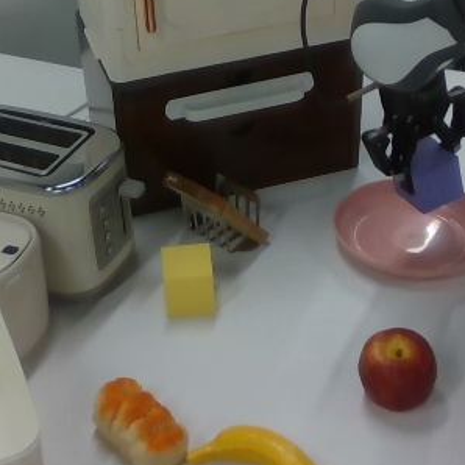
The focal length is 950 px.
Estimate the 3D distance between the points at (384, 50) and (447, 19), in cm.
7.7
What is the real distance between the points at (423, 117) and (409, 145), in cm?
3.7
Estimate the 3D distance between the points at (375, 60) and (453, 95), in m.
0.26
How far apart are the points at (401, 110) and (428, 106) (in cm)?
2.9
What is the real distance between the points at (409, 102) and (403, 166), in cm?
9.8
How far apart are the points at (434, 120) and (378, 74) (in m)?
0.22
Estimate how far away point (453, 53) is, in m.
0.85
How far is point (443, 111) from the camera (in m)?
1.12
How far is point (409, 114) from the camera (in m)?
1.08
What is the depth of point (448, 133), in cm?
113.3
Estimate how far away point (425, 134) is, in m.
1.13
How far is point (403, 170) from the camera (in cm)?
114.2
